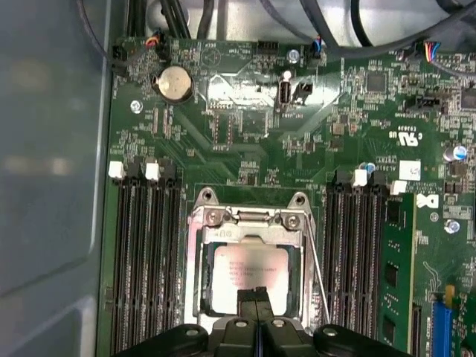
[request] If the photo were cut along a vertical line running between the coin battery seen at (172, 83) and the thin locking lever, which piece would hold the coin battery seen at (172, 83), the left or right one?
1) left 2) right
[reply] 1
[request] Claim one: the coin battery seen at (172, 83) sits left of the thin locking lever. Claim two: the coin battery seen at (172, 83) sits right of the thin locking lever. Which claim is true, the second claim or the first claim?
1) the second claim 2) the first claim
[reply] 2
